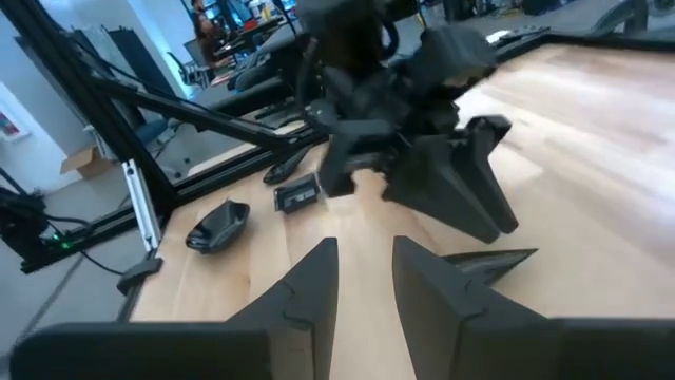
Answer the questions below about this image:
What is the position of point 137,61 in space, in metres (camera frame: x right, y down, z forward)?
(-2.628, -1.748, 4.540)

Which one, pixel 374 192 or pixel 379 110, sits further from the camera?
pixel 374 192

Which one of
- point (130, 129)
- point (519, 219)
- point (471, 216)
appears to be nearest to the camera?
point (471, 216)

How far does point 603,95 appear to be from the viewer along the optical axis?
16.01 inches

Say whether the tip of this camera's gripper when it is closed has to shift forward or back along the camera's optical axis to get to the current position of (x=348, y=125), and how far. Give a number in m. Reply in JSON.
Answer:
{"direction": "forward", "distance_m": 0.104}

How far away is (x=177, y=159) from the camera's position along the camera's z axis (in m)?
3.558

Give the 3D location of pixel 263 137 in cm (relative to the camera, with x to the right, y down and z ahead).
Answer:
(-12.3, -9.5, 59.2)

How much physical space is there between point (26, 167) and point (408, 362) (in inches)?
227.74

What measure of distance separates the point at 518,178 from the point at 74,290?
281.3cm

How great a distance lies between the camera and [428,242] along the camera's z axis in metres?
0.315

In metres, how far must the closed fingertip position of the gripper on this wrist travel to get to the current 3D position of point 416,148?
0.136

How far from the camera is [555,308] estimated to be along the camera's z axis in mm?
224

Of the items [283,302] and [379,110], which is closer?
[283,302]

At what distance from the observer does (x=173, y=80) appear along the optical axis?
5003 mm

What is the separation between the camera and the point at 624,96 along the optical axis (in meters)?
0.390

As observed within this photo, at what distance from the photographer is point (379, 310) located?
10.73 inches

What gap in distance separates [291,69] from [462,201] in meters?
0.797

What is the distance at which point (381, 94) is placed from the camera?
268mm

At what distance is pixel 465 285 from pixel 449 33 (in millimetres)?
207

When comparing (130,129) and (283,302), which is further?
(130,129)

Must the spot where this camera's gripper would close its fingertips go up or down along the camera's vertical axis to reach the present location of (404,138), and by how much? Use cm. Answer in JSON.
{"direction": "up", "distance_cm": 5.6}

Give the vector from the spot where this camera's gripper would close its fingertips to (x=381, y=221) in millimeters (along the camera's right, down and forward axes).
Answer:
(39, 12, 255)

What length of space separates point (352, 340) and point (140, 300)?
287mm

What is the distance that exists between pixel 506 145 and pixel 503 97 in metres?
0.138

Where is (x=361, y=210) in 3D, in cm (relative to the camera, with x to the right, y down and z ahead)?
(3.1, 2.1, 39.4)

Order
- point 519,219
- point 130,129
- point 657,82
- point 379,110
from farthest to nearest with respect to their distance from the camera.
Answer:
point 130,129
point 657,82
point 519,219
point 379,110

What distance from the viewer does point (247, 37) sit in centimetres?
325.7
